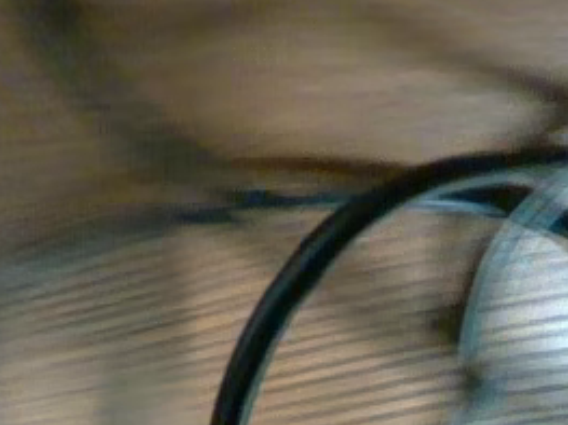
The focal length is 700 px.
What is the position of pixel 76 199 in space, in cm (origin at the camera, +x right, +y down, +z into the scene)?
(-3.2, -0.2, 10.5)

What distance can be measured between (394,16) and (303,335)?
0.048 m

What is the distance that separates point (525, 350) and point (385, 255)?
25mm

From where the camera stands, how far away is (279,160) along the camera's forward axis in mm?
100

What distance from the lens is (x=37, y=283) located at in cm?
11.1

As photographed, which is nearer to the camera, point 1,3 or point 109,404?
point 1,3

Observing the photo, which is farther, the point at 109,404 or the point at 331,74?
the point at 109,404

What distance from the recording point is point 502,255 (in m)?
0.101

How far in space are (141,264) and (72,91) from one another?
0.092 feet

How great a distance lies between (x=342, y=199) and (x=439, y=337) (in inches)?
1.03

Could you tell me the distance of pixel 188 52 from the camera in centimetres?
9.6

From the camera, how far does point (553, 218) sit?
0.099m

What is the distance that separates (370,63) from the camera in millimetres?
94

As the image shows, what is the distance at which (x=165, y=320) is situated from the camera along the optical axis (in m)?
0.111

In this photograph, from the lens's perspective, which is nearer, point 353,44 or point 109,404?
point 353,44

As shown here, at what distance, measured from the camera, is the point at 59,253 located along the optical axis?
0.109 metres

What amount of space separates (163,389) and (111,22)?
0.194 feet

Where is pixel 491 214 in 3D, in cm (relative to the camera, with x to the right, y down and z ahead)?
(2.8, 0.0, 10.0)

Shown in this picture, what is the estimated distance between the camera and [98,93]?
0.327 feet

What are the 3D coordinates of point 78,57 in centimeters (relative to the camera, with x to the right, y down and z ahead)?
(-2.9, -2.2, 9.8)

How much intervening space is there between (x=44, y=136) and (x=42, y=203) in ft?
0.035
